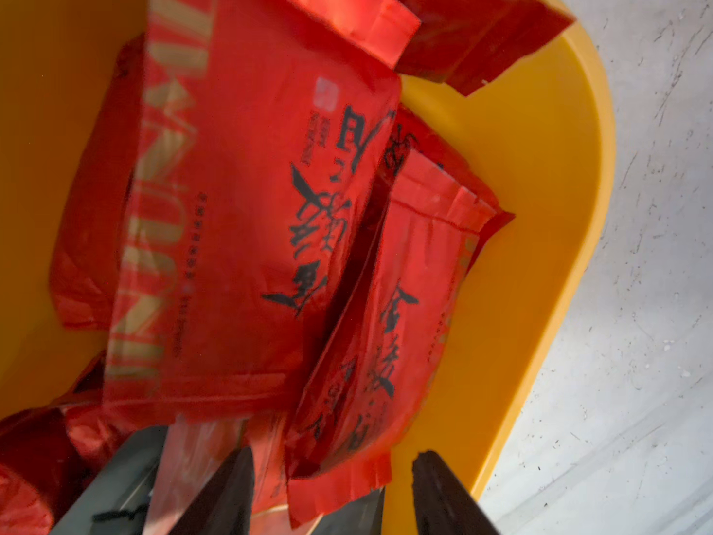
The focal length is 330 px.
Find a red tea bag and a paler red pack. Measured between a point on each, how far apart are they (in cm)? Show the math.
Red tea bag: at (88, 248), depth: about 9.0 cm
Paler red pack: at (269, 106), depth: about 6.7 cm
Difference in the image plane: about 6.0 cm
Depth difference = 9.0 - 6.7 = 2.3 cm
Distance = sqrt(difference in the image plane^2 + depth difference^2) = sqrt(6.0^2 + 2.3^2) = 6.4 cm
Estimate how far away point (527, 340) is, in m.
0.115
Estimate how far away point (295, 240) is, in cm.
7.8
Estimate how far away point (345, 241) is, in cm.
8.5
